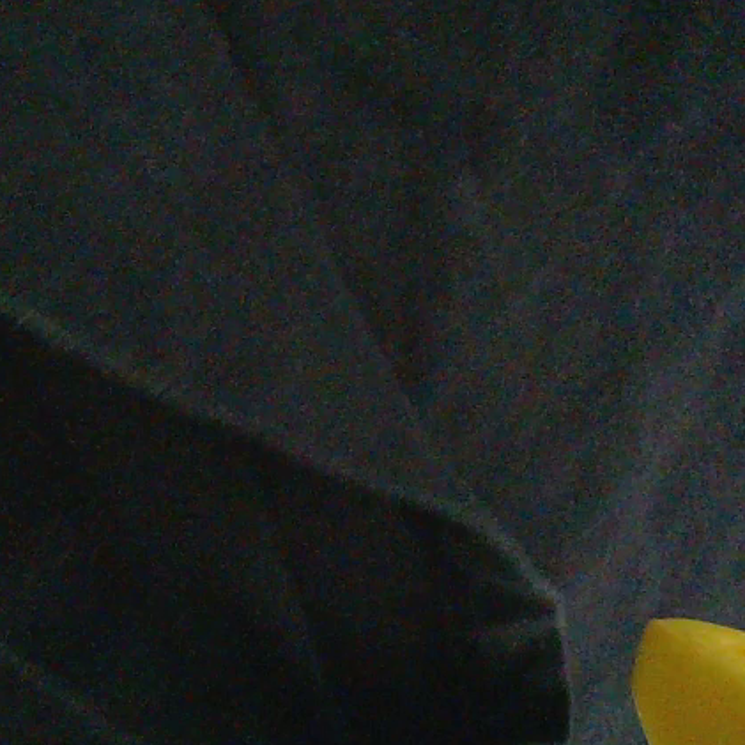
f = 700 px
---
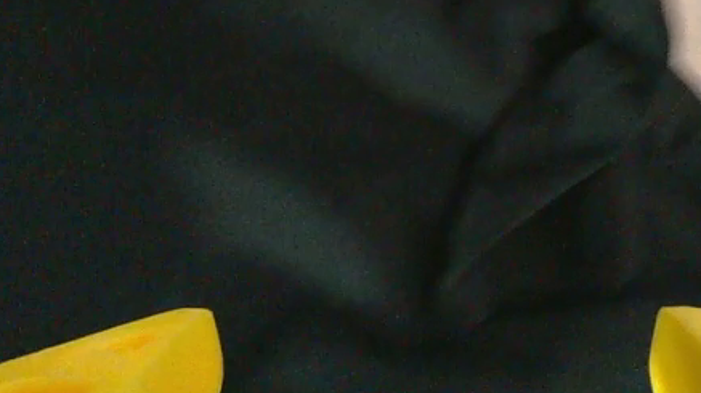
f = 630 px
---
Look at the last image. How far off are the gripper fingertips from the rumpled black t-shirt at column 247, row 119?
~6.6 inches

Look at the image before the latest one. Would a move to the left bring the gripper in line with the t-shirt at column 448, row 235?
Nope

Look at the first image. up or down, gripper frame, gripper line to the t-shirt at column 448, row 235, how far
1.9 inches up

